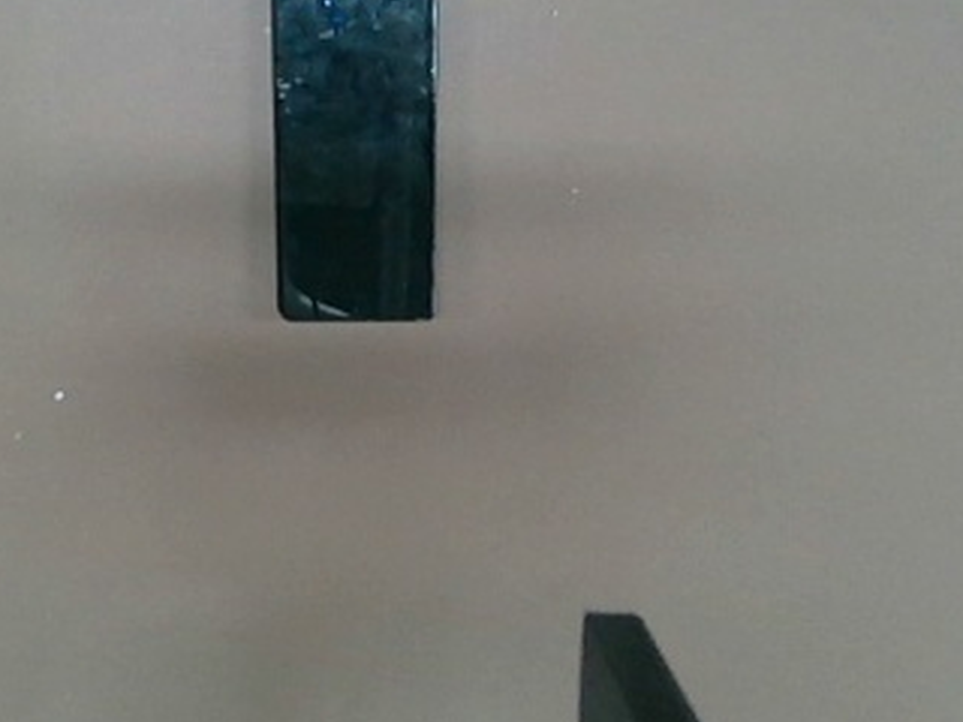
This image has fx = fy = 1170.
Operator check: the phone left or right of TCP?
right

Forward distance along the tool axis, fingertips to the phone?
36.0 centimeters

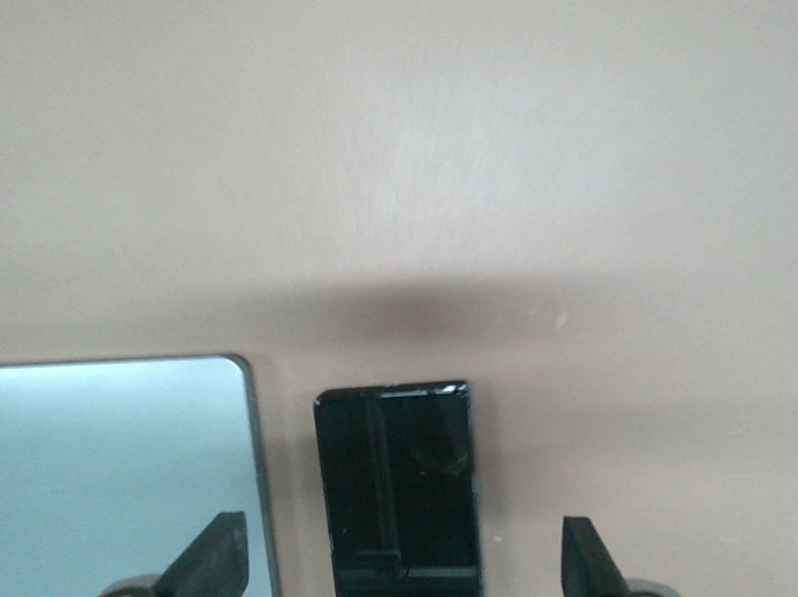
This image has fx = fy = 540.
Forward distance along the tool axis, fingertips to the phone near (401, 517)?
8.6 centimeters

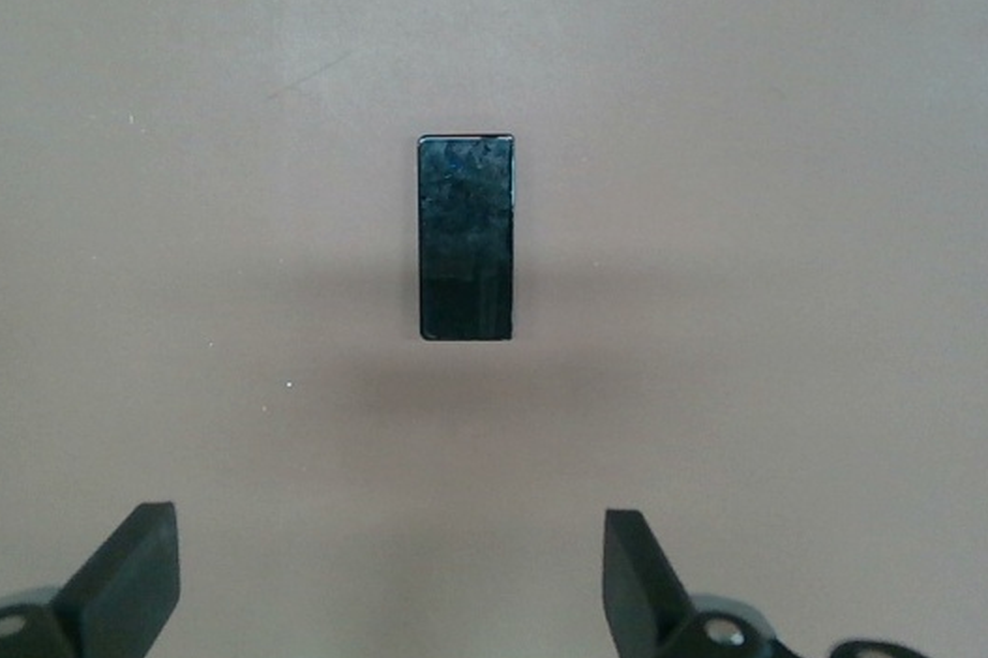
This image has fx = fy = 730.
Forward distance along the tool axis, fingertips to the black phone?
39.0 centimeters

